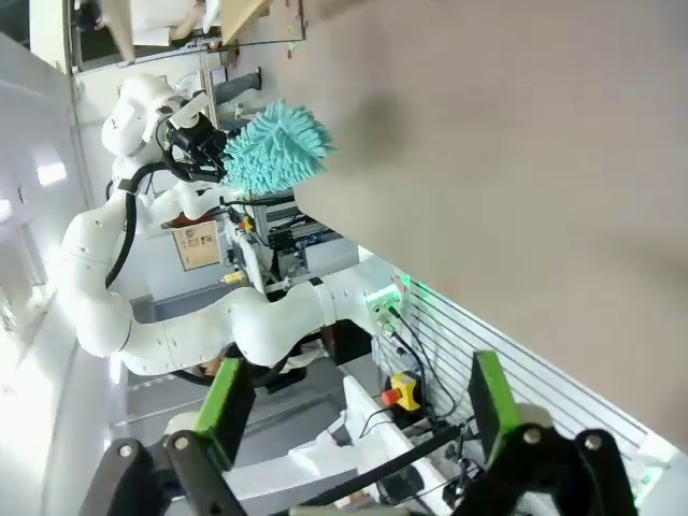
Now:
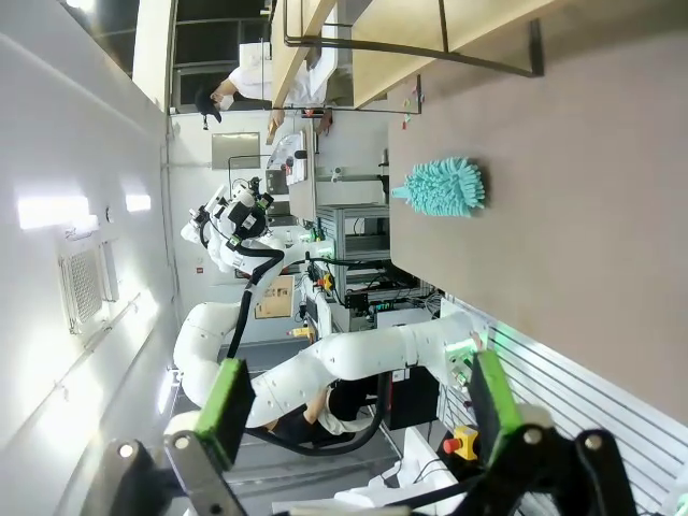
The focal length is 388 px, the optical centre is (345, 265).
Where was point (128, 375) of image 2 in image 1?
[74, 355]
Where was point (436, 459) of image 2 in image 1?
[379, 411]
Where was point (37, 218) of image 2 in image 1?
out of view
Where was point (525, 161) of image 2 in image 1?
[426, 91]
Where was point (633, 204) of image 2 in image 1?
[576, 151]
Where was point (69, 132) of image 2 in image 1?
out of view
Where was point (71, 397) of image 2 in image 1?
[19, 393]
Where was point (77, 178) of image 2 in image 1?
out of view
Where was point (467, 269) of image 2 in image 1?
[372, 219]
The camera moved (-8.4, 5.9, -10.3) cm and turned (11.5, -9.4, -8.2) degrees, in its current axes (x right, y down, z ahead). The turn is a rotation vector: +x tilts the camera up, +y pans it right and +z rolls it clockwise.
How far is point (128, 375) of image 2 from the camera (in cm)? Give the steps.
Match in image 1: (74, 355)
Lens distortion: too large to triangulate
Depth ≈ 327.7 cm
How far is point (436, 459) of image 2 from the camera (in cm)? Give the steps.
Match in image 1: (379, 411)
Lens distortion: too large to triangulate
Depth ≈ 97.4 cm
